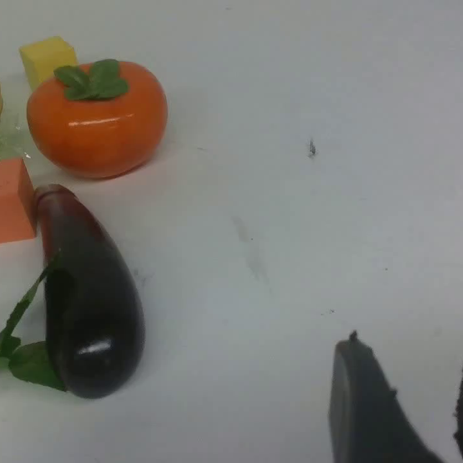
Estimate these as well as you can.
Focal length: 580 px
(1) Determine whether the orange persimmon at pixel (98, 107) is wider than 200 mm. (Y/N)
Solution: N
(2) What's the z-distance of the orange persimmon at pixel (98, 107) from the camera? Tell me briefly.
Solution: Along the camera's viewing axis, the orange persimmon at pixel (98, 107) is 34.7 cm out.
